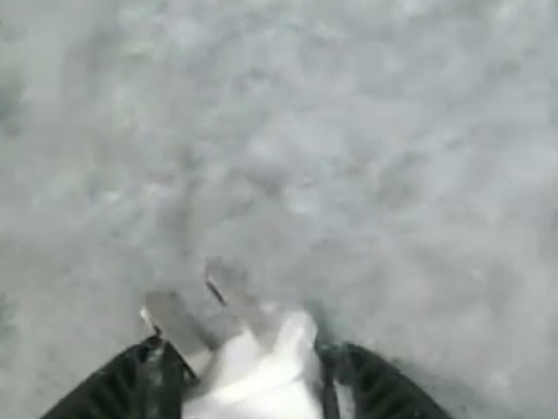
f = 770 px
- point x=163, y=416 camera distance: 0.113 m
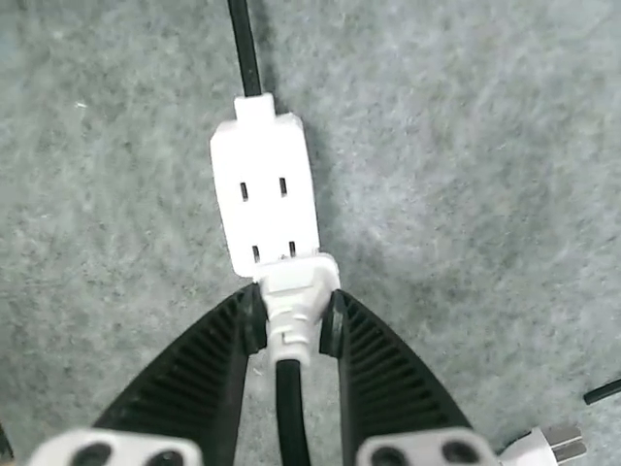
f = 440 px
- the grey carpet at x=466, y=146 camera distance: 0.176 m
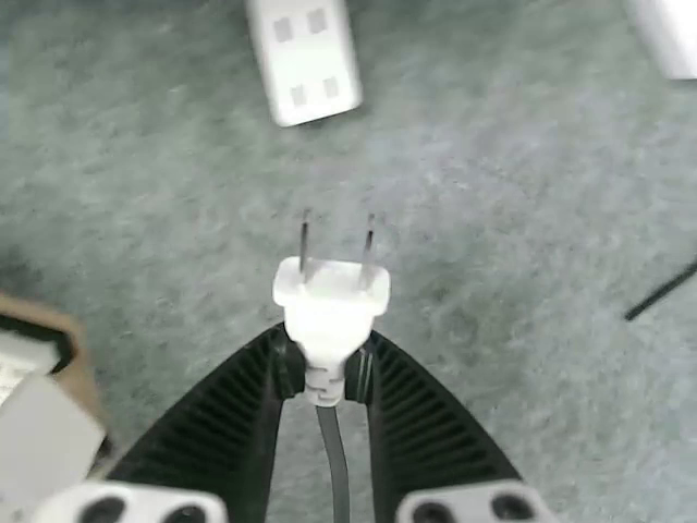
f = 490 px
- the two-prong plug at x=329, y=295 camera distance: 0.111 m
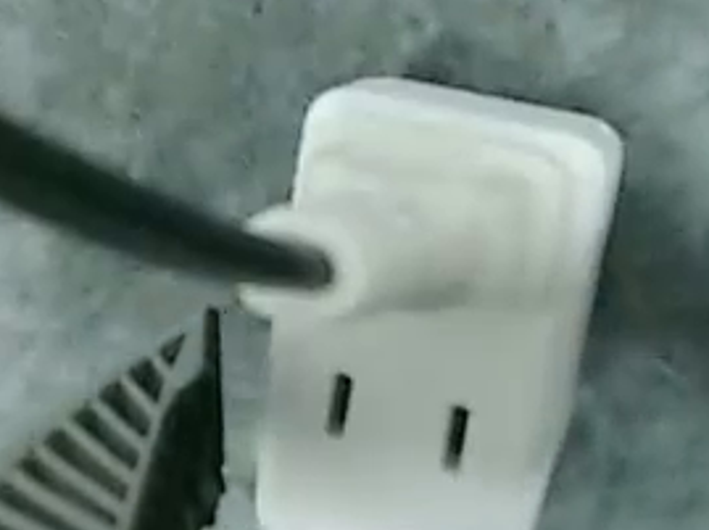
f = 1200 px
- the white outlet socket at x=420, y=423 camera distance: 0.112 m
